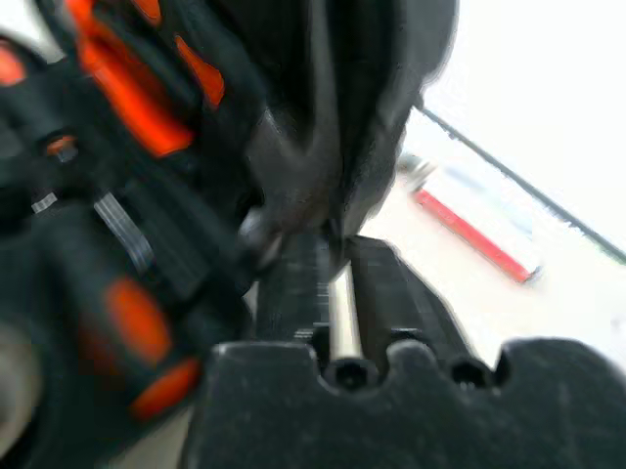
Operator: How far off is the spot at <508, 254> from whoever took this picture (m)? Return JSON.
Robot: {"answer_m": 0.351}
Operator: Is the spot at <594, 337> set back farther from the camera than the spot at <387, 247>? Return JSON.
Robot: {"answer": true}
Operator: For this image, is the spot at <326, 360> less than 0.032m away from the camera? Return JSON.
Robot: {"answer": false}
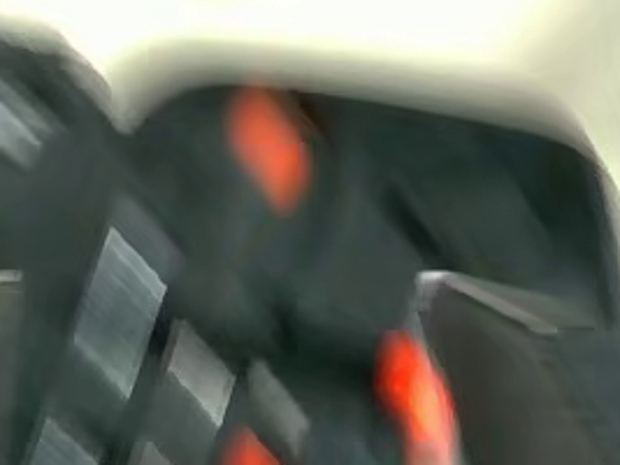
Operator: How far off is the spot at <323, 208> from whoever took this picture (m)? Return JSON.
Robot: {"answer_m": 0.267}
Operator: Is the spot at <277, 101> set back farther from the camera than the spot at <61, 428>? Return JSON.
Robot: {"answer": true}
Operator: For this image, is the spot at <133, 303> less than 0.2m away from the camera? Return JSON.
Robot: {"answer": false}
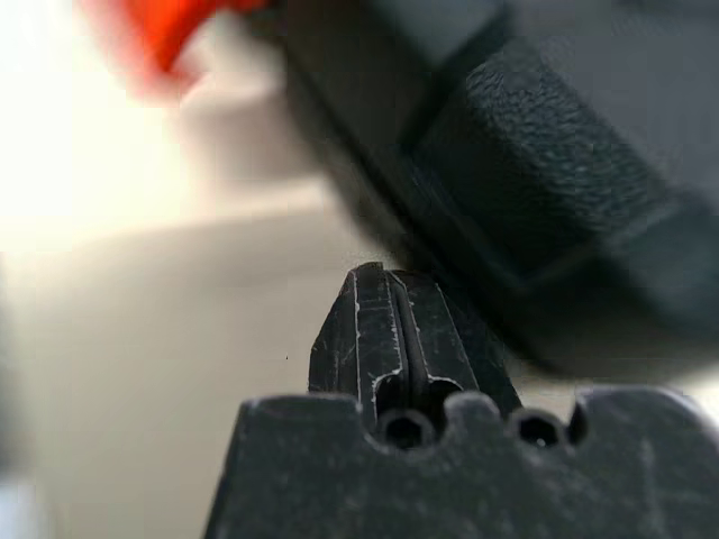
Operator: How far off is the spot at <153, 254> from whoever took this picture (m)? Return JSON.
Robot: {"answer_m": 0.106}
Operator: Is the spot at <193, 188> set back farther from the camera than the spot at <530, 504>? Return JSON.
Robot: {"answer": true}
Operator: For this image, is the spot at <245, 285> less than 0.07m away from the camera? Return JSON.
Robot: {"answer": false}
